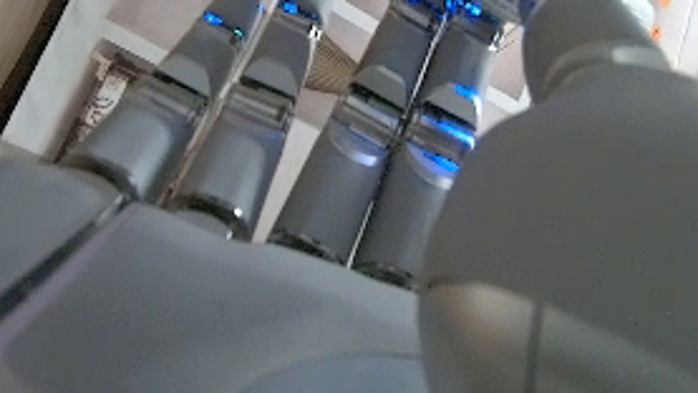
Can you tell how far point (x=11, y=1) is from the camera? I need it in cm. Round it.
47 cm, roughly.

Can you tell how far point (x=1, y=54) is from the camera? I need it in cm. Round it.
51 cm, roughly.

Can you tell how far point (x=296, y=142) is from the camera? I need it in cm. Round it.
68 cm, roughly.

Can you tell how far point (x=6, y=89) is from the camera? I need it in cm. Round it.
56 cm, roughly.

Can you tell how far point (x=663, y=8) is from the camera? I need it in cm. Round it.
81 cm, roughly.

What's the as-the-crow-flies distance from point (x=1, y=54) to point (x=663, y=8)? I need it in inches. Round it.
It's about 34 in.

